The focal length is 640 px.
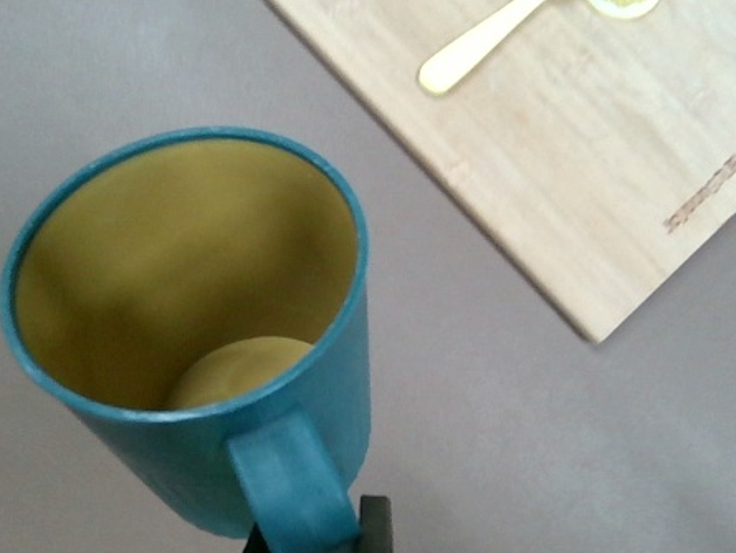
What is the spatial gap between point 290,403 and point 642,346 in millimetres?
362

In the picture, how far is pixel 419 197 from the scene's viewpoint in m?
0.44

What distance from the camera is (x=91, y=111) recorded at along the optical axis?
437 millimetres

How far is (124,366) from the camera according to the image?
0.18 metres

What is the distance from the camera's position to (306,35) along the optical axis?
43.3cm

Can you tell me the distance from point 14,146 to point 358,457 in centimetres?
37.1

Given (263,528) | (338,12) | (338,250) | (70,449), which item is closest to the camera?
(263,528)

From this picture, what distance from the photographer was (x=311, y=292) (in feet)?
0.63

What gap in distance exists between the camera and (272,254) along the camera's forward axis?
0.619 feet

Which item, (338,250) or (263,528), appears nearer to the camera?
(263,528)

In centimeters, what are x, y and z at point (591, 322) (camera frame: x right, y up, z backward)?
(14.5, -3.0, -41.4)

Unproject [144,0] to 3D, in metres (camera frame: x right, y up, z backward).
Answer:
(-0.154, 0.189, -0.449)

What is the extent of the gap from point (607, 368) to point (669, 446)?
6.5 cm

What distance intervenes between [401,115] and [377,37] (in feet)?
0.18

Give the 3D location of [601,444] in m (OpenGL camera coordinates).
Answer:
(0.154, -0.111, -0.415)

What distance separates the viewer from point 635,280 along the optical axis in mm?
419

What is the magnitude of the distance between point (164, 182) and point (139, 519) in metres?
0.31

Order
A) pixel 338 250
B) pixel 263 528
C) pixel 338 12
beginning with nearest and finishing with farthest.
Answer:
pixel 263 528, pixel 338 250, pixel 338 12

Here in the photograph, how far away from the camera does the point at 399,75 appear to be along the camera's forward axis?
43.0 cm

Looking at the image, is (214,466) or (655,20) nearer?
(214,466)

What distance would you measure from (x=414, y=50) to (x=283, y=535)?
1.233ft

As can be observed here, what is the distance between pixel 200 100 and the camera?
441mm

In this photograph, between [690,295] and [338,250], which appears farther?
[690,295]
